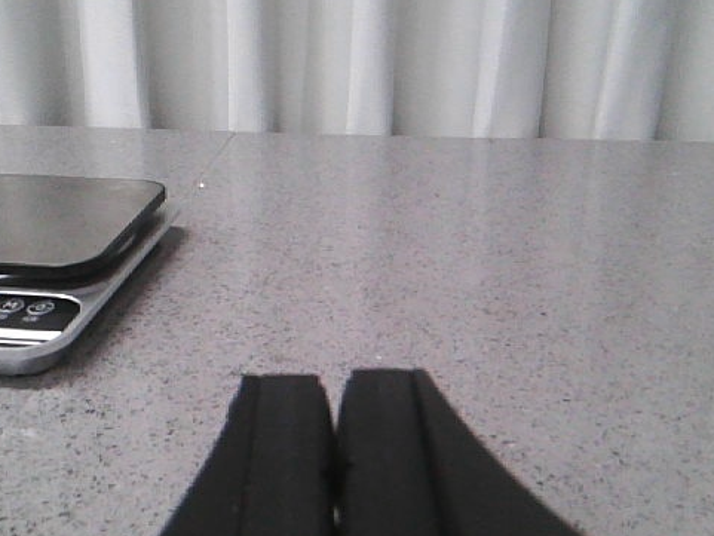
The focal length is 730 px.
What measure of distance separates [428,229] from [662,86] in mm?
411

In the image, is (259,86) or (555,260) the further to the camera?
(259,86)

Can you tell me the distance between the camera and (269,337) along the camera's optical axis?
368mm

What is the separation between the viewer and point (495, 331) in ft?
1.262

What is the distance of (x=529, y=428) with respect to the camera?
311 mm

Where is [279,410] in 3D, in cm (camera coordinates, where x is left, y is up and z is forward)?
(1.0, -1.8, 9.6)

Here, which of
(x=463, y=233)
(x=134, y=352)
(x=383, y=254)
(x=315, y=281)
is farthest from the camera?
(x=463, y=233)

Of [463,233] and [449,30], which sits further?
[449,30]

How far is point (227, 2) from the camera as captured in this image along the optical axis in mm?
741

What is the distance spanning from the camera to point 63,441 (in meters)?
0.286

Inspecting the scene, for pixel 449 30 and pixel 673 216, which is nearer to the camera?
pixel 673 216

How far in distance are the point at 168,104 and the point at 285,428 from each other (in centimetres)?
76.3

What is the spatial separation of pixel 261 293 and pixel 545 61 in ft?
1.632

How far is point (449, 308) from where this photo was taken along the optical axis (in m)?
0.407

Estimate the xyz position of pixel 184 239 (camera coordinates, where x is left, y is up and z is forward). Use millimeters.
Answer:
(115, 19, 482)

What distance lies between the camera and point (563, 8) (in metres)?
0.755

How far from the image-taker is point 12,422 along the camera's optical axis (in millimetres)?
296

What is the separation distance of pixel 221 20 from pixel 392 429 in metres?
0.741

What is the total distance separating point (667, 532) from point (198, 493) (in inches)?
9.03

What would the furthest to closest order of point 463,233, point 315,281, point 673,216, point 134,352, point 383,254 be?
point 673,216
point 463,233
point 383,254
point 315,281
point 134,352

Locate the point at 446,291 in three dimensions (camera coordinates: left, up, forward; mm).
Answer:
(-51, -14, 427)

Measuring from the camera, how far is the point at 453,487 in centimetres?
7.8

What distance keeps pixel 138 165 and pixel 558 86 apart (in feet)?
1.465
